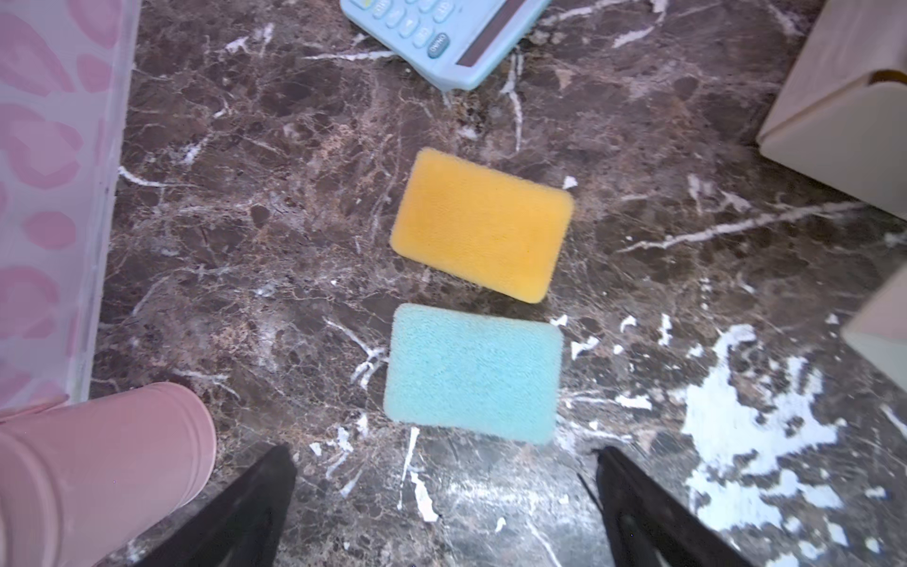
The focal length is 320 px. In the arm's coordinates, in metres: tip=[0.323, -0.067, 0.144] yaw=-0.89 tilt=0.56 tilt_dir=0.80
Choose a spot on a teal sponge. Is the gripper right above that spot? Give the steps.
Teal sponge: at (474, 373)
Spot straight below the gripper: (456, 382)
Offset right in the image ≈ 0.011 m
Offset up in the image ≈ 0.005 m
Image right, in the arm's axes = (cos(yaw), sin(yaw)) = (cos(-0.89), sin(-0.89)) = (0.629, -0.777)
Image up, in the arm's axes = (-sin(yaw), cos(yaw)) = (0.777, 0.629)
Move = offset right * image right + offset up * image up = 0.011 * (0.629, -0.777) + 0.005 * (0.777, 0.629) = (0.011, -0.005) m
New position = tip + move = (0.323, -0.067) + (0.011, -0.005) = (0.334, -0.072) m
Length of the move = sqrt(0.011^2 + (-0.005)^2) = 0.012 m
Lined up (within 0.02 m)? 0.012 < 0.02, so yes
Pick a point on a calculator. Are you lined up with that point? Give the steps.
Calculator: at (442, 34)
Spot straight below the gripper: (456, 382)
Offset right in the image ≈ -0.007 m
Offset up in the image ≈ 0.220 m
Image right, in the arm's axes = (cos(yaw), sin(yaw)) = (cos(-0.89), sin(-0.89)) = (0.629, -0.777)
Image up, in the arm's axes = (-sin(yaw), cos(yaw)) = (0.777, 0.629)
Move = offset right * image right + offset up * image up = -0.007 * (0.629, -0.777) + 0.220 * (0.777, 0.629) = (0.167, 0.144) m
New position = tip + move = (0.323, -0.067) + (0.167, 0.144) = (0.490, 0.077) m
Length of the move = sqrt(0.167^2 + 0.144^2) = 0.221 m
Lined up (within 0.02 m)? 0.221 >= 0.02, so no
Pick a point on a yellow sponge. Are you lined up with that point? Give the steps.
Yellow sponge: at (481, 223)
Spot straight below the gripper: (456, 382)
Offset right in the image ≈ 0.017 m
Offset up in the image ≈ 0.096 m
Image right, in the arm's axes = (cos(yaw), sin(yaw)) = (cos(-0.89), sin(-0.89)) = (0.629, -0.777)
Image up, in the arm's axes = (-sin(yaw), cos(yaw)) = (0.777, 0.629)
Move = offset right * image right + offset up * image up = 0.017 * (0.629, -0.777) + 0.096 * (0.777, 0.629) = (0.085, 0.047) m
New position = tip + move = (0.323, -0.067) + (0.085, 0.047) = (0.408, -0.020) m
Length of the move = sqrt(0.085^2 + 0.047^2) = 0.097 m
Lined up (within 0.02 m)? 0.097 >= 0.02, so no
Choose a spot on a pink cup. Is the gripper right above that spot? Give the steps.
Pink cup: at (98, 456)
Spot straight below the gripper: (456, 382)
Offset right in the image ≈ -0.195 m
Offset up in the image ≈ -0.030 m
Image right, in the arm's axes = (cos(yaw), sin(yaw)) = (cos(-0.89), sin(-0.89)) = (0.629, -0.777)
Image up, in the arm's axes = (-sin(yaw), cos(yaw)) = (0.777, 0.629)
Move = offset right * image right + offset up * image up = -0.195 * (0.629, -0.777) + (-0.030) * (0.777, 0.629) = (-0.146, 0.133) m
New position = tip + move = (0.323, -0.067) + (-0.146, 0.133) = (0.177, 0.066) m
Length of the move = sqrt((-0.146)^2 + 0.133^2) = 0.197 m
Lined up (within 0.02 m)? 0.197 >= 0.02, so no
